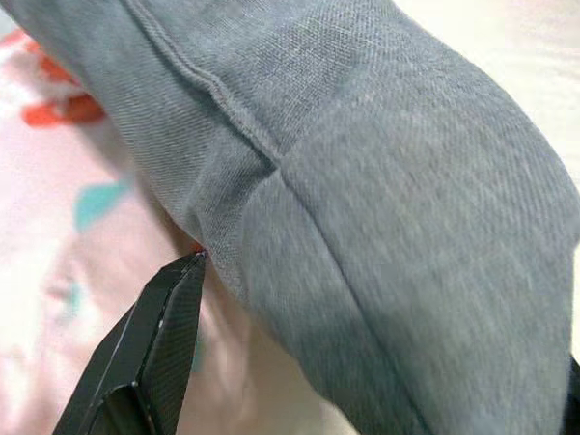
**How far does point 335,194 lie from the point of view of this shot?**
About 0.067 metres

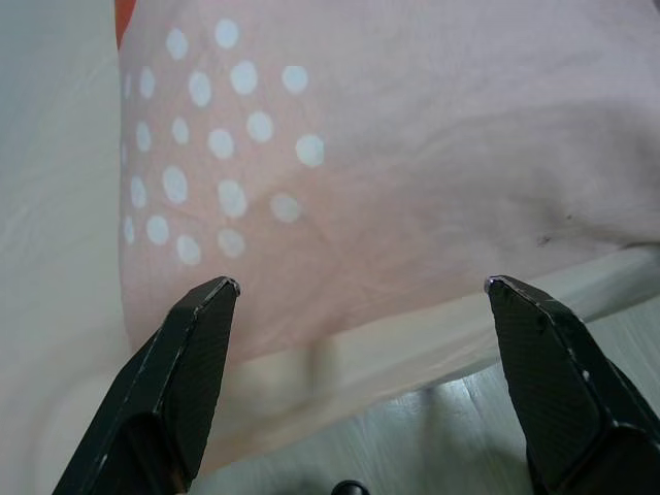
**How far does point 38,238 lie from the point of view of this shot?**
About 0.313 metres

